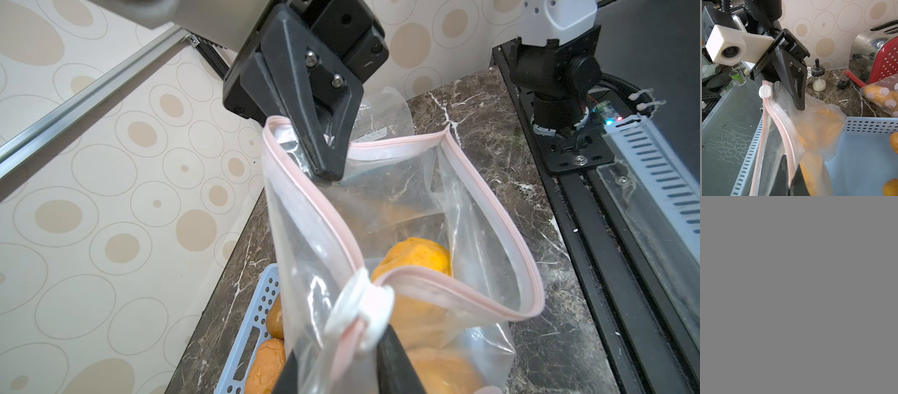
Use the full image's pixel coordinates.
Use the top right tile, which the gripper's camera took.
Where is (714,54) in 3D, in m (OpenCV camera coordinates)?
(-0.089, -0.042, 0.105)

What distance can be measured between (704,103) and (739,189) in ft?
1.965

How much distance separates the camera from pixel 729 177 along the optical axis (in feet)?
1.182

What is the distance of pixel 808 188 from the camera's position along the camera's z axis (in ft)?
0.325

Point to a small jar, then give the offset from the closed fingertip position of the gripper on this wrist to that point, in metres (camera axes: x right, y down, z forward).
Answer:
(818, 79), offset (0.090, -0.127, 0.409)

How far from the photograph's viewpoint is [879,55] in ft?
1.237

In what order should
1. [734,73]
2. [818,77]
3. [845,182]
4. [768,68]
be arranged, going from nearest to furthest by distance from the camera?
[768,68] → [845,182] → [818,77] → [734,73]

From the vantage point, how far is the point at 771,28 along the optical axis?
20.3 cm

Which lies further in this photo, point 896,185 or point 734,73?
point 734,73

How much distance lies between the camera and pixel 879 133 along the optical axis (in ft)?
1.159

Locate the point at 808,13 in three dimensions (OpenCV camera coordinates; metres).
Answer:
(0.036, -0.376, 0.528)

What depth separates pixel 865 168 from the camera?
1.062ft

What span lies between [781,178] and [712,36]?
133 millimetres

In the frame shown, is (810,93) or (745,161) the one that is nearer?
(745,161)

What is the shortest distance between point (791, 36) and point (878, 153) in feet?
1.240

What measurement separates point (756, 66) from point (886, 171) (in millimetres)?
397

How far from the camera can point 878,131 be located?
34.8 cm

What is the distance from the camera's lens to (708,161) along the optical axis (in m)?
0.411
